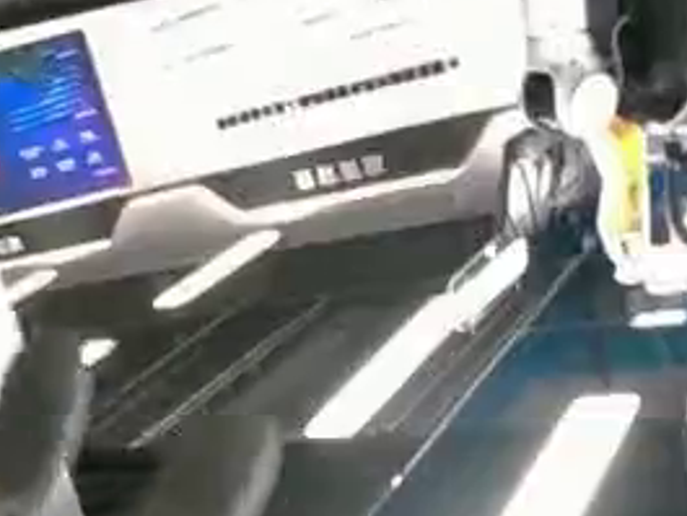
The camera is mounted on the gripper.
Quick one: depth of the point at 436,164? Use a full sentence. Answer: The point at 436,164 appears at a camera distance of 7.9 m.
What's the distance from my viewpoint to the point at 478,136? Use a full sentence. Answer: The point at 478,136 has a depth from the camera of 7.8 m.
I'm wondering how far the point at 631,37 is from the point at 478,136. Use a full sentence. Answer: The point at 478,136 and the point at 631,37 are 6.0 m apart.
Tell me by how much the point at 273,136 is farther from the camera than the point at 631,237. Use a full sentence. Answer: In this image, the point at 273,136 is behind the point at 631,237 by roughly 6.2 m.
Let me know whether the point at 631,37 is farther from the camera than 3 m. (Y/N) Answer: N
